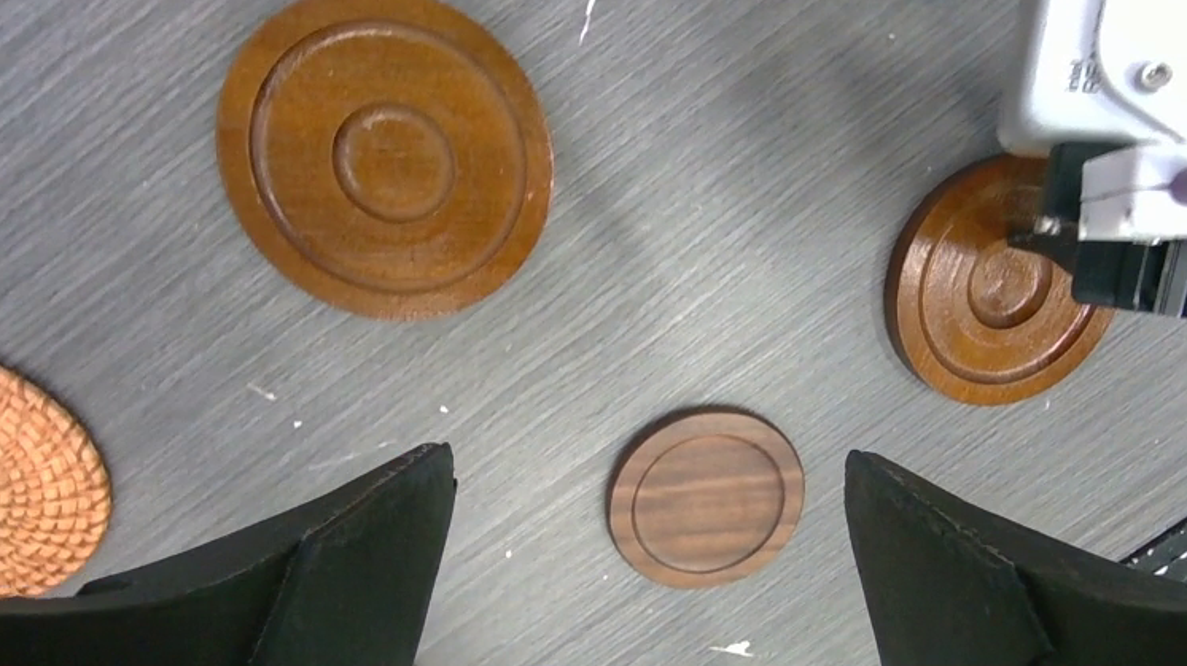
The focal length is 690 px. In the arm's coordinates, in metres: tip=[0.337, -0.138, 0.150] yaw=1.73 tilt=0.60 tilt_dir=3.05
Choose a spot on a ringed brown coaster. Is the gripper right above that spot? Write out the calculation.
Ringed brown coaster: pixel (384, 142)
Where the gripper would land: (594, 326)
Gap right in the image ≈ -0.071 m
Gap up in the image ≈ 0.069 m
Image right, in the arm's axes = (cos(yaw), sin(yaw)) = (cos(1.73), sin(1.73)) = (-0.159, 0.987)
Image up, in the arm's axes = (-sin(yaw), cos(yaw)) = (-0.987, -0.159)
Move = gap right × image right + gap up × image up = -0.071 × (-0.159, 0.987) + 0.069 × (-0.987, -0.159) = (-0.057, -0.081) m
Target = tip + move = (0.337, -0.138) + (-0.057, -0.081) = (0.280, -0.219) m
Distance to move = √((-0.057)² + (-0.081)²) = 0.099 m
Lined up (within 0.02 m)? 0.099 ≥ 0.02, so no
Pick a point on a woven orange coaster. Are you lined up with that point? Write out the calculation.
Woven orange coaster: pixel (46, 484)
Where the gripper would land: (594, 326)
Gap right in the image ≈ -0.205 m
Gap up in the image ≈ -0.052 m
Image right, in the arm's axes = (cos(yaw), sin(yaw)) = (cos(1.73), sin(1.73)) = (-0.159, 0.987)
Image up, in the arm's axes = (-sin(yaw), cos(yaw)) = (-0.987, -0.159)
Move = gap right × image right + gap up × image up = -0.205 × (-0.159, 0.987) + (-0.052) × (-0.987, -0.159) = (0.084, -0.194) m
Target = tip + move = (0.337, -0.138) + (0.084, -0.194) = (0.421, -0.332) m
Distance to move = √(0.084² + (-0.194)²) = 0.211 m
Lined up (within 0.02 m)? 0.211 ≥ 0.02, so no
